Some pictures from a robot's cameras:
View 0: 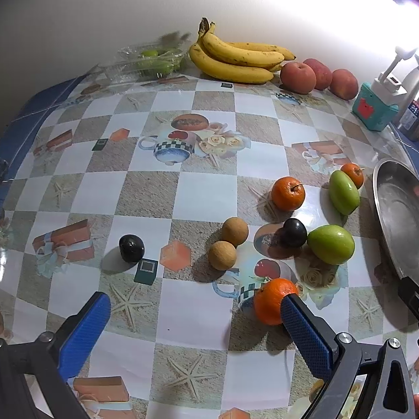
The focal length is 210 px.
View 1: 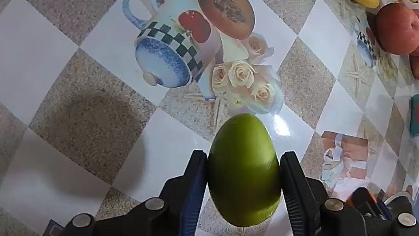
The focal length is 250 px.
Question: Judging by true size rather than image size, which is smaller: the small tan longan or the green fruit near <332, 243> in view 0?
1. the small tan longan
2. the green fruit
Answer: 1. the small tan longan

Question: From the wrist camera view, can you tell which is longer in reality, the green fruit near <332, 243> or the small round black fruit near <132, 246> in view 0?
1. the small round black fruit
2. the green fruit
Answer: 2. the green fruit

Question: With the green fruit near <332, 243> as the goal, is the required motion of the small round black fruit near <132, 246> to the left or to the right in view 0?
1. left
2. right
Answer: 2. right

